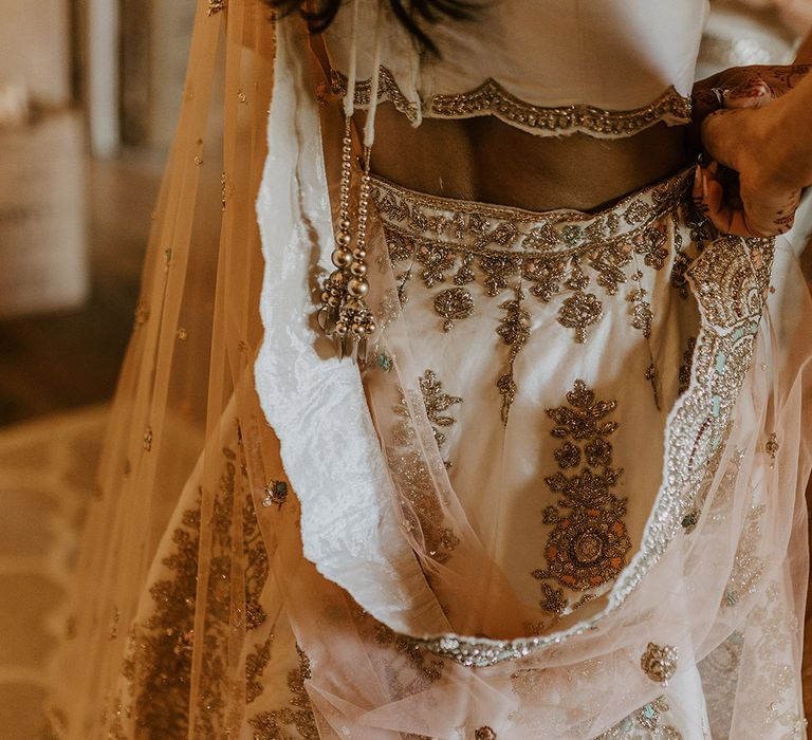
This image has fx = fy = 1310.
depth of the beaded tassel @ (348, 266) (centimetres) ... 112.5
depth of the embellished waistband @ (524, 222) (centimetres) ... 114.6
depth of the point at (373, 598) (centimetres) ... 111.2
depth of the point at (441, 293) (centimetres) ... 117.9
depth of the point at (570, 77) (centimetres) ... 107.2
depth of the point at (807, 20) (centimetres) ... 125.4
